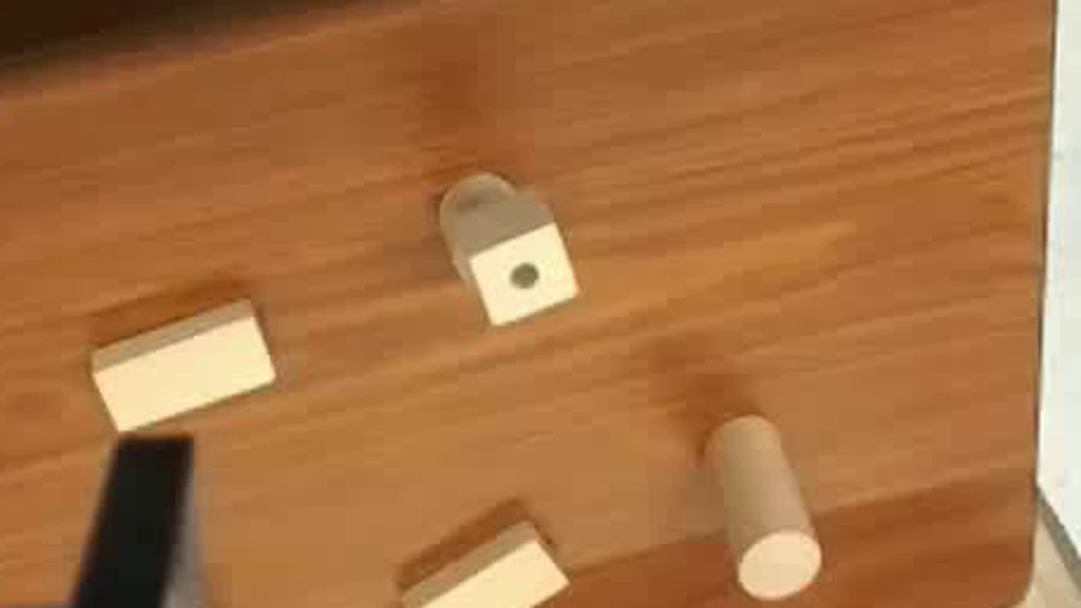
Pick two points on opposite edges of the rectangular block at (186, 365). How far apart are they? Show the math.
Physical size: about 6.1 cm
Endpoints: (100, 394), (264, 339)
Size in the image = sqrt((264 - 100)^2 + (394 - 339)^2) = 173 px
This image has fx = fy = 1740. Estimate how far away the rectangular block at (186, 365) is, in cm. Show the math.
Depth = focal length * physical size / size in the image = 1740 * 6.1 / 173 = 61.4 cm
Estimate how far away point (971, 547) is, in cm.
72.7
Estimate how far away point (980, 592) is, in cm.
74.4
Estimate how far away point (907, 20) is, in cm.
59.2
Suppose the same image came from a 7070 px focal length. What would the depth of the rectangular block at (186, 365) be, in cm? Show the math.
Depth = focal length * physical size / size in the image = 7070 * 6.1 / 173 = 249.3 cm
